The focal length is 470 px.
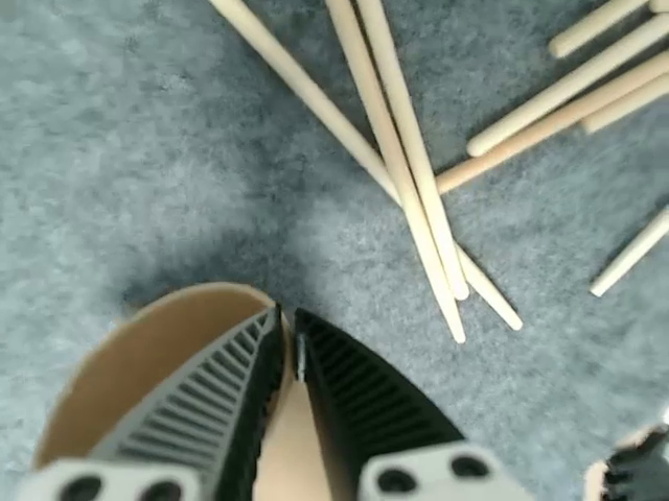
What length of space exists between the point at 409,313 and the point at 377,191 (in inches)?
2.08

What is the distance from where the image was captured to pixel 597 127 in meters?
0.154

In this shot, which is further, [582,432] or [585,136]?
[582,432]

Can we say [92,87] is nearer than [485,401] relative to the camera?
Yes

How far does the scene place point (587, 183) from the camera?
165mm

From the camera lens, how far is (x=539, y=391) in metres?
0.202

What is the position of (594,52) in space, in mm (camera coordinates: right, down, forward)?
(81, -63, 146)

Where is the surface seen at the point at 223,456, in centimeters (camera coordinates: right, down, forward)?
(-1.9, 3.4, 8.0)

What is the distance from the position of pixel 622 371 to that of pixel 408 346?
0.309 ft

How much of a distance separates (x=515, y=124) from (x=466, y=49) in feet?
0.091

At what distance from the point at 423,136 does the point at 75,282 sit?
13.1cm

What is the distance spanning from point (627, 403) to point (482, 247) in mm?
109

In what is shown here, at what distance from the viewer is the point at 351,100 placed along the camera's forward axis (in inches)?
5.87

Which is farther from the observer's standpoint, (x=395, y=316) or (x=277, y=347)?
(x=395, y=316)

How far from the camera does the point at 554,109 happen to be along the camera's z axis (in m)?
0.152

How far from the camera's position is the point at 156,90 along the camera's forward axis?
14.4 centimetres

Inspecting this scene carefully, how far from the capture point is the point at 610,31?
14.2 centimetres

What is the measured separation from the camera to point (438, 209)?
0.158 m

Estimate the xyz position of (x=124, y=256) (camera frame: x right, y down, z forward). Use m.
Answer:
(-0.073, 0.001, 0.166)

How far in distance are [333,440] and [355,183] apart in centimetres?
9.4

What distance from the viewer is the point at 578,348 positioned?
0.195 metres
